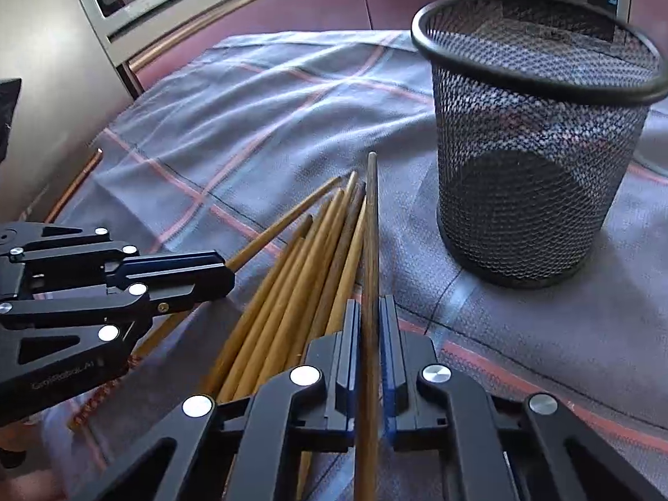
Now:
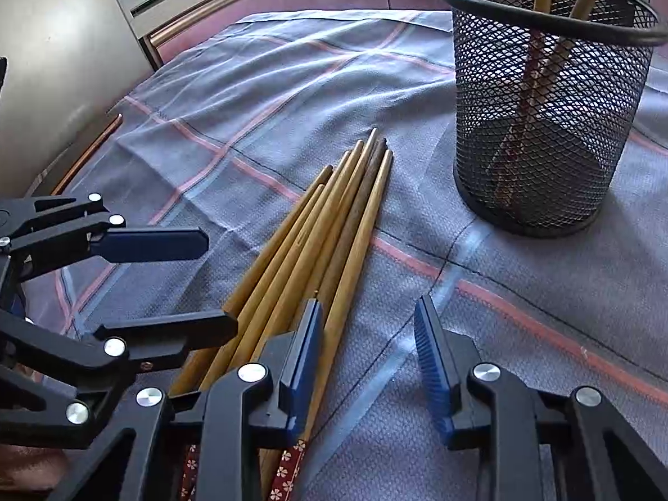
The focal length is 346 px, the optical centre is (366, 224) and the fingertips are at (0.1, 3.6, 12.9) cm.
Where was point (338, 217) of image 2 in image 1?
[319, 272]
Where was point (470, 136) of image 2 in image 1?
[453, 182]
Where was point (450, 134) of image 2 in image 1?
[433, 175]
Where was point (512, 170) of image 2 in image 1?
[498, 219]
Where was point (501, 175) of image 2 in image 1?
[486, 225]
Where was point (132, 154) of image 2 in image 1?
[111, 197]
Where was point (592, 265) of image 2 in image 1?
[582, 315]
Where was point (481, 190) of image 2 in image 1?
[465, 242]
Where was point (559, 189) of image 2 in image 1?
[547, 237]
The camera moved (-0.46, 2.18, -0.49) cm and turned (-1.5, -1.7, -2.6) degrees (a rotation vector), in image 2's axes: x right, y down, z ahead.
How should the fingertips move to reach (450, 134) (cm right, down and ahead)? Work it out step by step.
Same point in image 1: (433, 175)
Lens distortion: too large to triangulate
Depth ≈ 19.2 cm
Right of the camera ≈ 4.9 cm
Down from the camera ≈ -5.3 cm
Offset = (right, down, depth) − fingertips = (4.9, -5.3, 19.2) − (0.1, 3.6, 12.9) = (4.8, -8.9, 6.3) cm
Would closing now pinch that exact spot? no
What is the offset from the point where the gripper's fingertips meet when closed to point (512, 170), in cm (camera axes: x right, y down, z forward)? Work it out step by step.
Same point in image 1: (498, 219)
Lens distortion: too large to triangulate
Depth ≈ 12.6 cm
Right of the camera ≈ 5.7 cm
Down from the camera ≈ -2.1 cm
Offset = (right, down, depth) − fingertips = (5.7, -2.1, 12.6) − (0.1, 3.6, 12.9) = (5.6, -5.7, -0.3) cm
Would closing now pinch that exact spot? no
